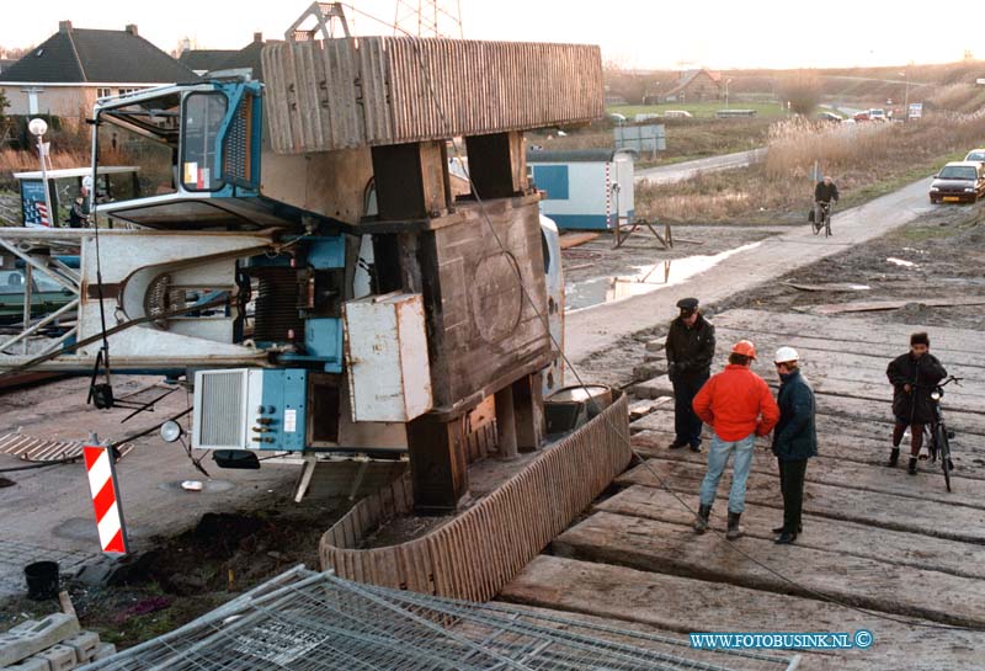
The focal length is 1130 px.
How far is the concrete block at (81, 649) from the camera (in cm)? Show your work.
Edge pixels: (62, 643), (100, 642)
Real span: about 20.3 cm
Span in pixels = sqrt((100 - 62)^2 + (643 - 642)^2) = 38 px
Distance = focal length * real span / span in pixels = 1130 * 20.3 / 38 = 603.7 cm
